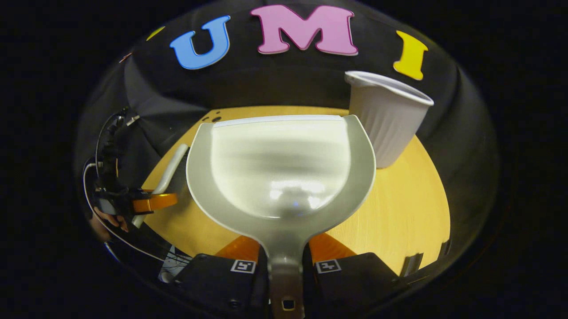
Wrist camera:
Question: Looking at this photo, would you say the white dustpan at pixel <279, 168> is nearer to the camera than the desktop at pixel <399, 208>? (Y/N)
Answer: Y

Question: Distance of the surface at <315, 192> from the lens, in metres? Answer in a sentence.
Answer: From where the picture was taken, the surface at <315, 192> is about 0.151 metres away.

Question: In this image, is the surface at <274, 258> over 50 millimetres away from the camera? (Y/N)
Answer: Y

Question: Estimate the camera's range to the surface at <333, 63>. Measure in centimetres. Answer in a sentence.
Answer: The camera sees the surface at <333, 63> at a depth of 32.5 centimetres.

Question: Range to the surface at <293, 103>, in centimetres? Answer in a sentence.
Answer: The surface at <293, 103> lies at roughly 52.9 centimetres from the camera.

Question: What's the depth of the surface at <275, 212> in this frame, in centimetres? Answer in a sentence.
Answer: The camera sees the surface at <275, 212> at a depth of 14.6 centimetres.

